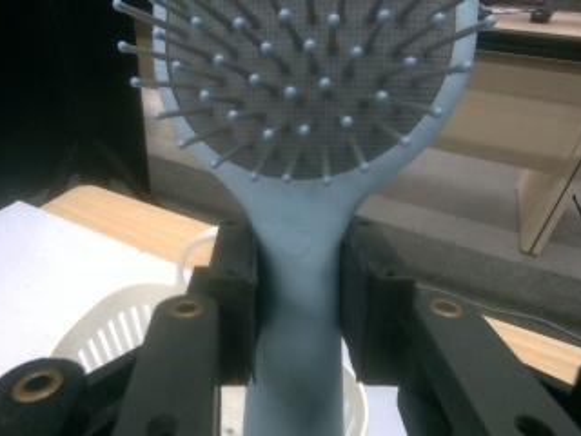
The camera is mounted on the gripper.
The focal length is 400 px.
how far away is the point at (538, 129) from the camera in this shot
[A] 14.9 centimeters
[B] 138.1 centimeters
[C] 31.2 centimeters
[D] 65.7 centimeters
B
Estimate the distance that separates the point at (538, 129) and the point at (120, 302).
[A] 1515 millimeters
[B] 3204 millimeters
A
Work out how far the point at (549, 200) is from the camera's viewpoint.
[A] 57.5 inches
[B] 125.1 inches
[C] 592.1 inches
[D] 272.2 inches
A
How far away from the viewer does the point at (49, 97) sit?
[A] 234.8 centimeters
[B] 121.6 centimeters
B
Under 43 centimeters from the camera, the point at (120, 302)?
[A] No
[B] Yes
B
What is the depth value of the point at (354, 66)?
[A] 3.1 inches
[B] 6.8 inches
A
